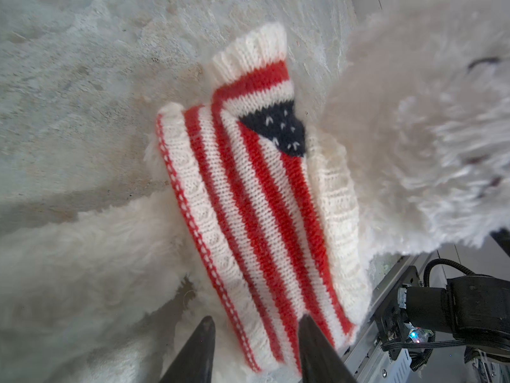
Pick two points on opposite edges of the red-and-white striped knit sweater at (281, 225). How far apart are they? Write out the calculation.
True span: about 16.4 cm
Edges: (210, 61), (334, 346)
Apparent span = sqrt((334 - 210)^2 + (346 - 61)^2) = 311 px
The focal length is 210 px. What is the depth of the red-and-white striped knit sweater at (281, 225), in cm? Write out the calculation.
Depth = focal length * true span / apparent span = 210 * 16.4 / 311 = 11.1 cm
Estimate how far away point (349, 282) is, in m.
0.12
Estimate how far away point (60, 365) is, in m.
0.12
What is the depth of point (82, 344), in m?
0.13
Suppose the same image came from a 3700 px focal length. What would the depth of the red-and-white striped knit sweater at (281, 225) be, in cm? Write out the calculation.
Depth = focal length * true span / apparent span = 3700 * 16.4 / 311 = 195.1 cm
